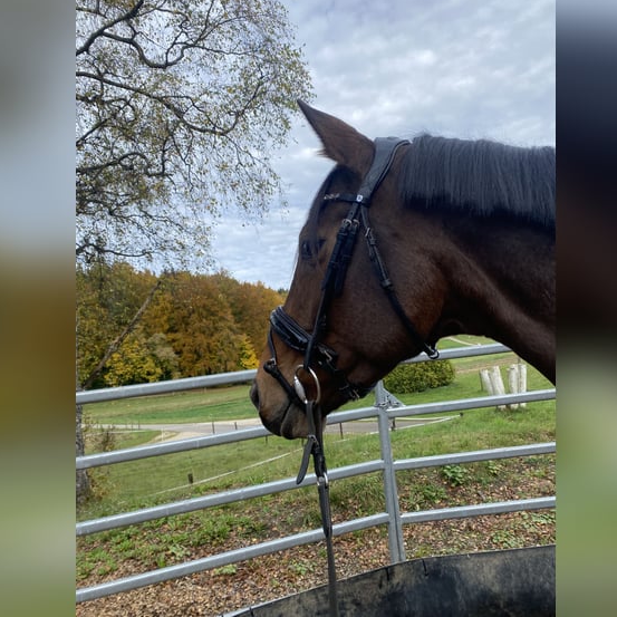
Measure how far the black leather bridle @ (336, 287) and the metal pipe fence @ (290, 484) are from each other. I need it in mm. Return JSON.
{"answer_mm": 787}
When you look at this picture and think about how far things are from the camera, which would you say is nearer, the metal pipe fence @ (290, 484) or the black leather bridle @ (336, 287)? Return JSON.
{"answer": "black leather bridle"}
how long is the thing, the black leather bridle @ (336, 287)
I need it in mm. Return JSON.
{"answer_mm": 621}
